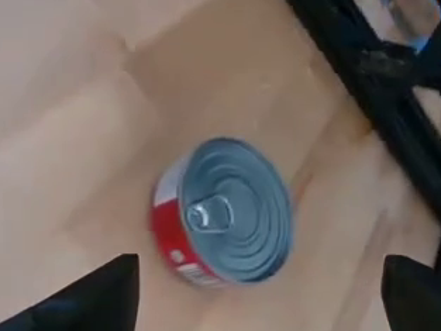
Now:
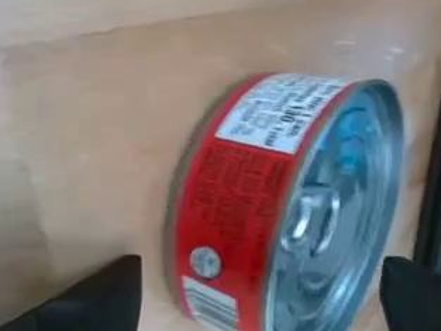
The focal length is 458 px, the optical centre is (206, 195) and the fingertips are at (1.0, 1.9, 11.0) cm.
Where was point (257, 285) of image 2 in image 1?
[196, 257]
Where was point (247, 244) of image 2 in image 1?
[177, 244]
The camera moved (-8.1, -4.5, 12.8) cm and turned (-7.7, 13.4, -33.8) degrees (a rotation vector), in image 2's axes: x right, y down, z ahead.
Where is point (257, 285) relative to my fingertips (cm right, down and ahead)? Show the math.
Same point in image 1: (196, 257)
Lens distortion: small
With the camera's turn undone = (196, 257) rotated by (7.7, -13.4, 33.8) degrees = (76, 151)
Parallax in x = 76 - 257 = -181 px
Pixels from centre = 76 - 206 = -130 px
Depth = (focal length * move right - pixels from centre * move ahead) / parallax = (458 * (-8.1) - (-130) * 12.8) / (-181) = (-3709.8 - (-1664)) / (-181) = -2045.8 / (-181) = 11.3 cm
Right of the camera = (x - centre x) * depth / focal length = (257 - 206) * 11.3 / 458 = 1.3 cm
Down from the camera = (y - centre y) * depth / focal length = (285 - 195) * 11.3 / 458 = 2.2 cm
From the fingertips = (right, down, depth) - fingertips = (1.3, 2.2, 11.3) - (1.0, 1.9, 11.0) = (0.3, 0.3, 0.3) cm
Would the fingertips close on that exact spot? yes
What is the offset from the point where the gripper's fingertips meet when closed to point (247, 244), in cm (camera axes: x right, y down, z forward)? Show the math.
Same point in image 1: (177, 244)
Lens distortion: small
With the camera's turn undone = (177, 244) rotated by (7.7, -13.4, 33.8) degrees = (66, 129)
Parallax in x = 66 - 247 = -181 px
Pixels from centre = 66 - 206 = -140 px
Depth = (focal length * move right - pixels from centre * move ahead) / parallax = (458 * (-8.1) - (-140) * 12.8) / (-181) = (-3709.8 - (-1792)) / (-181) = -1917.8 / (-181) = 10.6 cm
Right of the camera = (x - centre x) * depth / focal length = (247 - 206) * 10.6 / 458 = 0.9 cm
Down from the camera = (y - centre y) * depth / focal length = (244 - 195) * 10.6 / 458 = 1.1 cm
From the fingertips = (right, down, depth) - fingertips = (0.9, 1.1, 10.6) - (1.0, 1.9, 11.0) = (-0.1, -0.8, -0.4) cm
Would the fingertips close on that exact spot? yes
